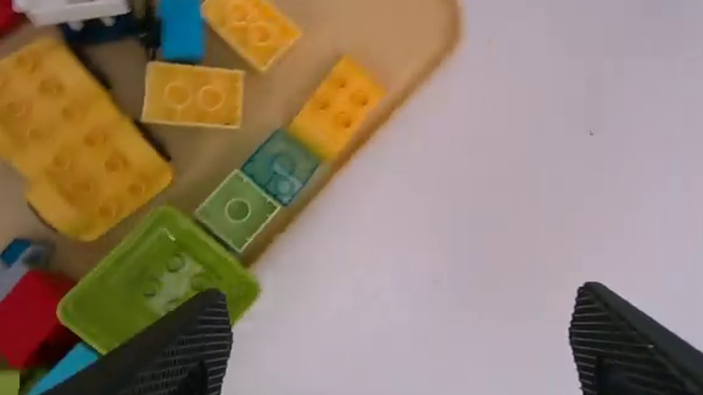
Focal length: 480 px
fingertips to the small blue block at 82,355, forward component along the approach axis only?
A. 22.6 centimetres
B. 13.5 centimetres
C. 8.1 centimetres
C
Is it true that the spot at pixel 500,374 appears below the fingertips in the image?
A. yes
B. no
A
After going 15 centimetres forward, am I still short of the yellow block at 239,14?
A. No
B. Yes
B
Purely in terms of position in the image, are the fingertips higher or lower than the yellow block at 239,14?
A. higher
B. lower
B
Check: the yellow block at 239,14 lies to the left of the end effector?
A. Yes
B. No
A
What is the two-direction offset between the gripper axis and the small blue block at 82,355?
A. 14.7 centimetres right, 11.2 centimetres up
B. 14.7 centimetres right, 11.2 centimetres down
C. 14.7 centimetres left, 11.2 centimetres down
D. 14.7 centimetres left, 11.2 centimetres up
C
